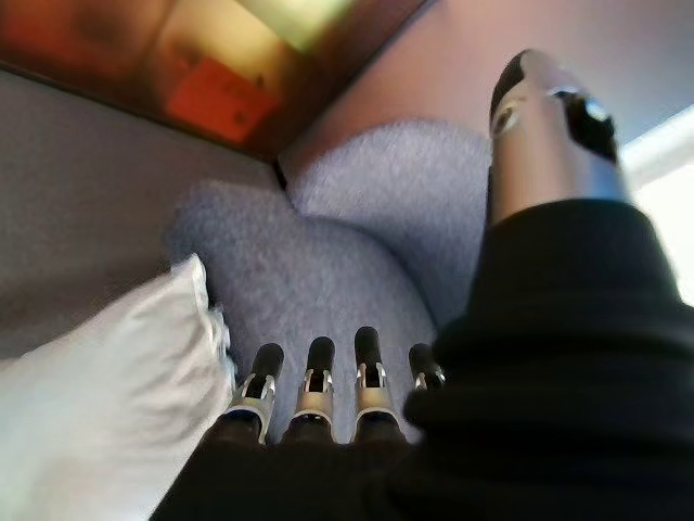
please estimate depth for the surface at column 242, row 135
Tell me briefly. Depth: 124.2cm.
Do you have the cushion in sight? yes
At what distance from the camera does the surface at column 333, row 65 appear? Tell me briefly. Roughly 114.7cm.
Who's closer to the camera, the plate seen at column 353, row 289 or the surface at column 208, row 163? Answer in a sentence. I don't see the plate anywhere in the frame.
